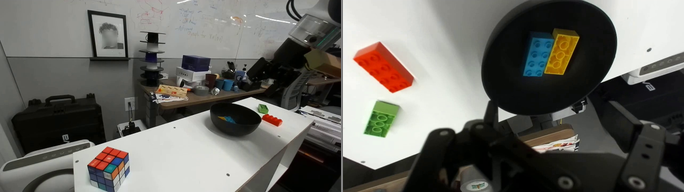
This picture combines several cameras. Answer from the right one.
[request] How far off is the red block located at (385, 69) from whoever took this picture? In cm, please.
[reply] That's 25.1 centimeters.
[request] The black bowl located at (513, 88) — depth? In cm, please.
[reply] Roughly 30.0 centimeters.
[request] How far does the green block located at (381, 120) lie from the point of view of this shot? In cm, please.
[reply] The depth is 30.6 centimeters.
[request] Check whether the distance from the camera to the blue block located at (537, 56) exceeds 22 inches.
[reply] no
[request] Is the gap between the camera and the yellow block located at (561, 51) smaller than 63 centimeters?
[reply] yes
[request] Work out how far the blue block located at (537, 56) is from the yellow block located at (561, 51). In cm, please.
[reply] It comes to 3.3 centimeters.
